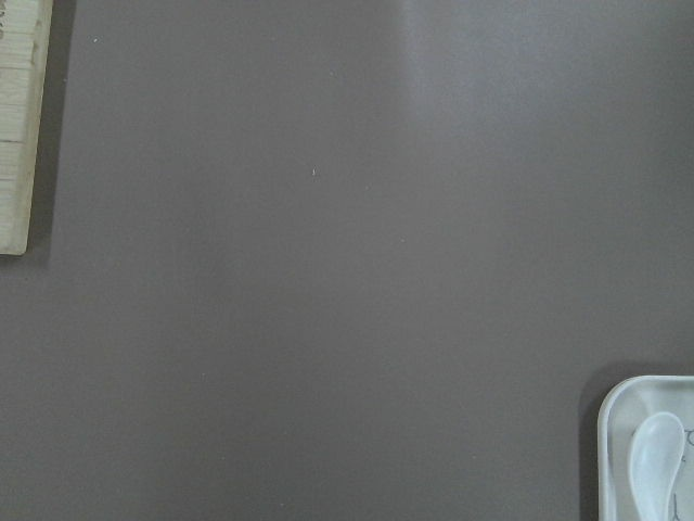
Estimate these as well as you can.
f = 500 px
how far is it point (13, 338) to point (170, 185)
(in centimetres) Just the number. 12.7
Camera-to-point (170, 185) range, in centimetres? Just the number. 31.5
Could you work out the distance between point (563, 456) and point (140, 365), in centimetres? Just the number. 27.2
